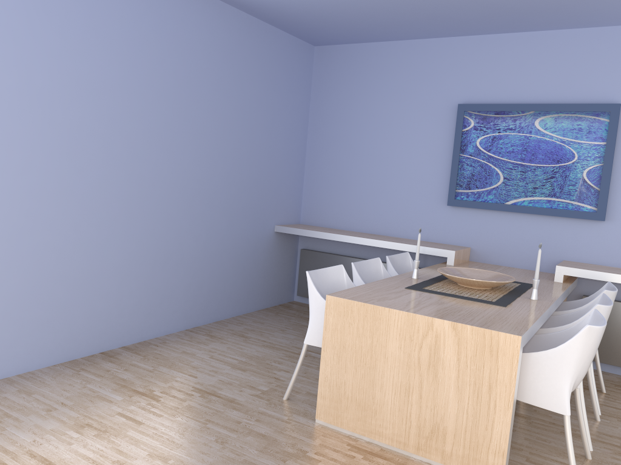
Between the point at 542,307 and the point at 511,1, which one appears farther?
the point at 511,1

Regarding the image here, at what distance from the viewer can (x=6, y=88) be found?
3008 mm

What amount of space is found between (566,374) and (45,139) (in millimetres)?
3110

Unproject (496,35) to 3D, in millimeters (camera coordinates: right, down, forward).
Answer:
(1595, -1694, 4615)

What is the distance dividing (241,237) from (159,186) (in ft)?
3.61

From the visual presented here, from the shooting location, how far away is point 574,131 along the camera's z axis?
168 inches

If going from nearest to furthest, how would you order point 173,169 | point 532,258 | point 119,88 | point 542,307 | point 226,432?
point 226,432 < point 542,307 < point 119,88 < point 173,169 < point 532,258

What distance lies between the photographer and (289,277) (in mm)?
5706

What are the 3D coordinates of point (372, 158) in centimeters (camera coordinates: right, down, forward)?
(60, -73, 528)

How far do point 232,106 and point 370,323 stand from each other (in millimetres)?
2606

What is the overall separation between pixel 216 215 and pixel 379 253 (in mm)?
1664

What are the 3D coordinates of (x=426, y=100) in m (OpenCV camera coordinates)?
(1.07, -1.22, 4.96)

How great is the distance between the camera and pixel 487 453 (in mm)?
2471

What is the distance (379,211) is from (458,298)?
2256 mm

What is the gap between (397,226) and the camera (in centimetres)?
517

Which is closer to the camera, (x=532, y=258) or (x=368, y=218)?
(x=532, y=258)

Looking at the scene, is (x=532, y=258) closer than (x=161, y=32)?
No

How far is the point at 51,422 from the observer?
2713mm

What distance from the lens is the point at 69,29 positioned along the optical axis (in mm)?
3278

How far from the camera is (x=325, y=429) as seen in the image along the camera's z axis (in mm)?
2888

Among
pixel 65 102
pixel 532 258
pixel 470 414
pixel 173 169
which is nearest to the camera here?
pixel 470 414

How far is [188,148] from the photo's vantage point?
4.24 m

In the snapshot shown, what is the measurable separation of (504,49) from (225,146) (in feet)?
8.26
